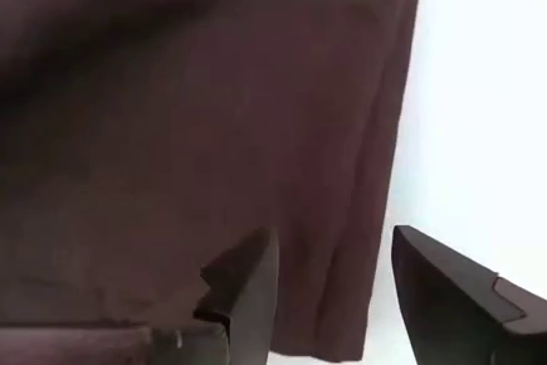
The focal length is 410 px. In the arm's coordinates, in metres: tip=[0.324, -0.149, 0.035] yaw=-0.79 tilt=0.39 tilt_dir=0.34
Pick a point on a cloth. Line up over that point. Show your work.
Cloth: at (146, 89)
Where the gripper would land: (320, 228)
Gap right in the image ~ -0.054 m
Gap up in the image ~ 0.044 m
Image right, in the arm's axes = (cos(yaw), sin(yaw)) = (cos(-0.79), sin(-0.79)) = (0.704, -0.710)
Image up, in the arm's axes = (-sin(yaw), cos(yaw)) = (0.710, 0.704)
Move = gap right * image right + gap up * image up = -0.054 * (0.704, -0.710) + 0.044 * (0.710, 0.704) = (-0.007, 0.069) m
Target = tip + move = (0.324, -0.149) + (-0.007, 0.069) = (0.317, -0.080) m
Length of the move = sqrt((-0.007)**2 + 0.069**2) = 0.069 m
Lined up already (within 0.02 m)? 0.069 >= 0.02, so no
